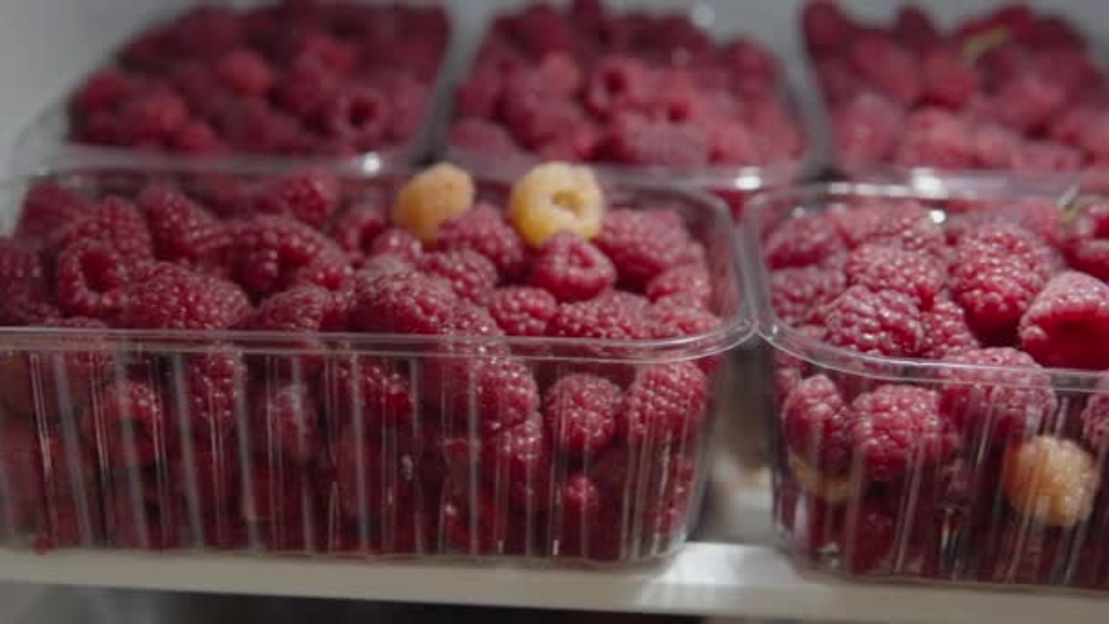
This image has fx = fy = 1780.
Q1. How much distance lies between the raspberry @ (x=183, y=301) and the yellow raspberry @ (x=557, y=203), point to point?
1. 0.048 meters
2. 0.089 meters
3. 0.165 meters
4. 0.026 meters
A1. 2.

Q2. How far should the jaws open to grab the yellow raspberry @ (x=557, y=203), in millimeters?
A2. 20 millimeters.

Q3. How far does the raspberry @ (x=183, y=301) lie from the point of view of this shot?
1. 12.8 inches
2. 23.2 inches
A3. 1.

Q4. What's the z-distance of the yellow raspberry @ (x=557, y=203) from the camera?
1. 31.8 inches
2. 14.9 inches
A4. 2.

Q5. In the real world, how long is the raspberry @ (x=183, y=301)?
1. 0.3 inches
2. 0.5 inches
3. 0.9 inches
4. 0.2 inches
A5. 3.

